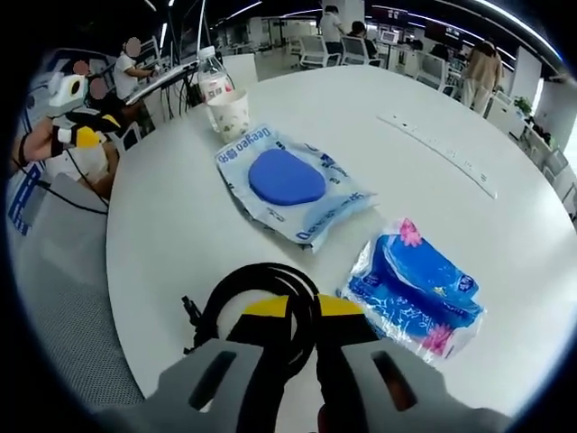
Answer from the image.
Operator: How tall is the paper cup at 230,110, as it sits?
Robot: 7.9cm
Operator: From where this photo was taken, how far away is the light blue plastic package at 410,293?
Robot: 12.6cm
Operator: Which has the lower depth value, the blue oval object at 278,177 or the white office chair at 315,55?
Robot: the blue oval object
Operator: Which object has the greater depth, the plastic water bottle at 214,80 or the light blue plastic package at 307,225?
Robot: the plastic water bottle
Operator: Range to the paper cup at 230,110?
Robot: 23.9cm
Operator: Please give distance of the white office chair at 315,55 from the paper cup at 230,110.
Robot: 305.6cm
